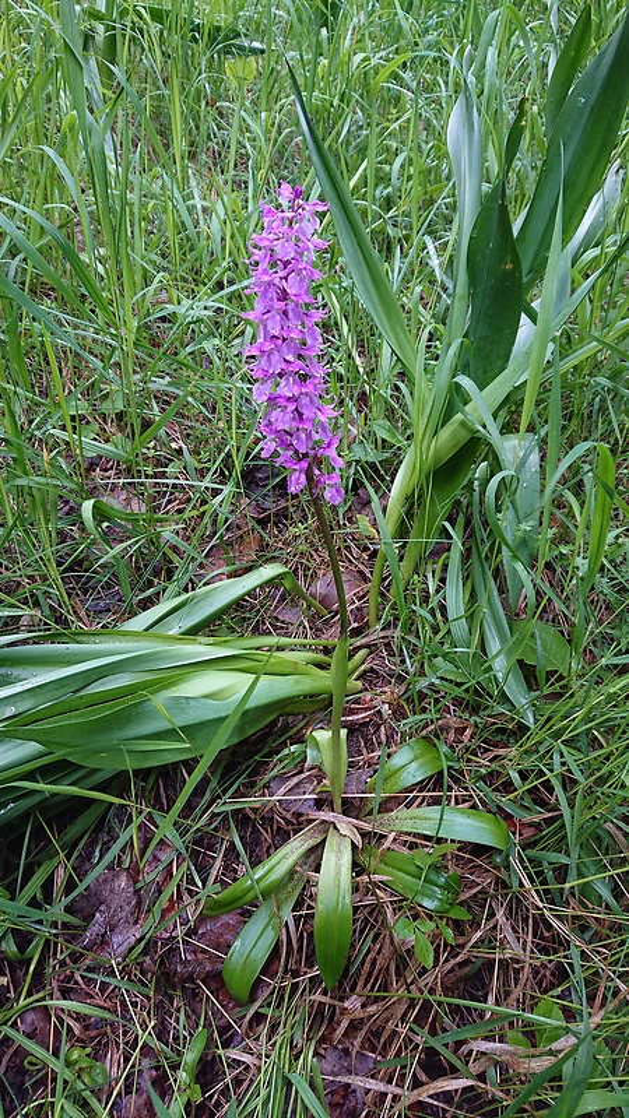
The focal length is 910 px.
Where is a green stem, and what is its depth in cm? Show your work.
Position in the image: (337, 657)
Edge pixels: (309, 470), (340, 811)
Apparent size = sqrt((340 - 309)^2 + (811 - 470)^2) = 342 px
Actual size ≈ 14.7 cm
Depth = focal length * actual size / apparent size = 910 * 14.7 / 342 = 39.1 cm
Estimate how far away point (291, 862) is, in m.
0.386
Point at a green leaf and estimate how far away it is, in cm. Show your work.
Position in the image: (358, 243)
Edge pixels: (288, 67), (411, 375)
Apparent size = sqrt((411 - 288)^2 + (375 - 67)^2) = 332 px
Actual size ≈ 16.3 cm
Depth = focal length * actual size / apparent size = 910 * 16.3 / 332 = 44.7 cm
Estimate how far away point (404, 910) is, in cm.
37.4
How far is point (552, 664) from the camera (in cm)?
41.7
